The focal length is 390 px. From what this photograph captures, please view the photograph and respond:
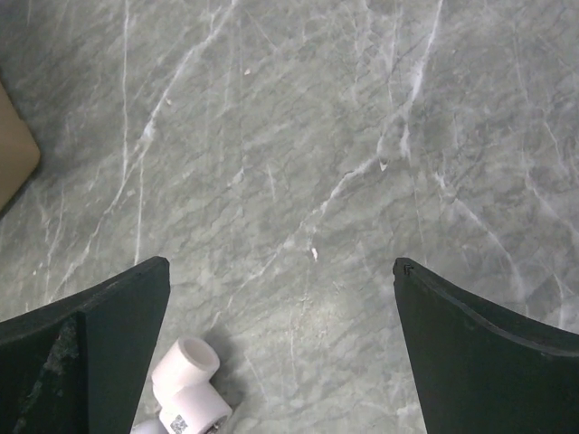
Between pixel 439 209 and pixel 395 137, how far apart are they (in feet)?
0.18

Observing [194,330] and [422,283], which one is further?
[194,330]

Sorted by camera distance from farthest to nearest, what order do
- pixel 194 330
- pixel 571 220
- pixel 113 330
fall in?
1. pixel 194 330
2. pixel 571 220
3. pixel 113 330

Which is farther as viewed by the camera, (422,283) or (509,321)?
(422,283)

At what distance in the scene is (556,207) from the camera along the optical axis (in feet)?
0.69

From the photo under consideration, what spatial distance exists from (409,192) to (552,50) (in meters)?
0.11

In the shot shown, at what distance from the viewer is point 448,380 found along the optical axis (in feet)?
0.31

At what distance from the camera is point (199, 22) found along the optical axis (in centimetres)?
33.6

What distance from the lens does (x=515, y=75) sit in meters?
0.23

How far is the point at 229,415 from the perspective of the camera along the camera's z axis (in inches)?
10.05

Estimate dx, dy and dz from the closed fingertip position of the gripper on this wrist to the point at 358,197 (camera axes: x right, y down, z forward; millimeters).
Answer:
(49, -31, 106)

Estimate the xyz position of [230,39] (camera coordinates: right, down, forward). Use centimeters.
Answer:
(-4.8, -14.5, 31.9)

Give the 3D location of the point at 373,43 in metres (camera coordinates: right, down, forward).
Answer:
(0.058, -0.119, 0.268)

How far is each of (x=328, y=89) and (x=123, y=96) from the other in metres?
0.20

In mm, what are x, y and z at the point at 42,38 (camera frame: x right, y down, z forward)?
(-269, -194, 425)

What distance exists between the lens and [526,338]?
7.2 centimetres

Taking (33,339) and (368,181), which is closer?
(33,339)

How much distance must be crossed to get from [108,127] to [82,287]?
0.477 ft

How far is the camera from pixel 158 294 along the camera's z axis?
13.8 cm

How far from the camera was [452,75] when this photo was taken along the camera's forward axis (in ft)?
0.80

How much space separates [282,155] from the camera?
0.926ft

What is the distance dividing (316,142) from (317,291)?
4.02 inches

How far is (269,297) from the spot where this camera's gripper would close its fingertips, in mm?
125

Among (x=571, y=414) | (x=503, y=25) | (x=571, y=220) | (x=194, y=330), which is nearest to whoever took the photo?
(x=571, y=414)

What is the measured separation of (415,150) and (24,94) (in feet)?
1.36

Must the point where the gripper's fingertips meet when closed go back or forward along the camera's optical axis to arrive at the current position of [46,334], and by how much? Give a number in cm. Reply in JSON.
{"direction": "back", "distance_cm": 7.2}

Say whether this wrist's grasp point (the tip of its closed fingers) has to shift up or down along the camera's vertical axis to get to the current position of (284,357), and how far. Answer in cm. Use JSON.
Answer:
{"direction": "down", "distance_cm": 7.4}
